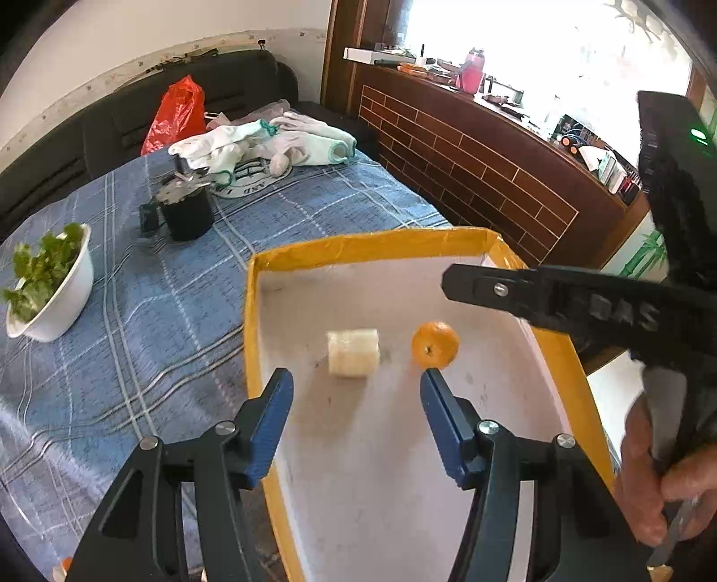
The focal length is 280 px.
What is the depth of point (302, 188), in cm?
30.7
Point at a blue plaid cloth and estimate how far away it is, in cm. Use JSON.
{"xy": [150, 358], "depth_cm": 17.4}
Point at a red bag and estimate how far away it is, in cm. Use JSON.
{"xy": [180, 116], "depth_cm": 55.7}
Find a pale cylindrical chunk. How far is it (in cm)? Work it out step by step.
Position in the image: (354, 356)
Opposite edges: (328, 355), (379, 352)
Apparent size = √((379 − 328)² + (355 − 352)²) = 51 px
Physical size ≈ 3.3 cm
Distance from the camera = focal length × physical size ÷ apparent size = 280 × 3.3 ÷ 51 = 18.1 cm
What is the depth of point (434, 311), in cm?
22.6
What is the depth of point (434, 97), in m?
0.667
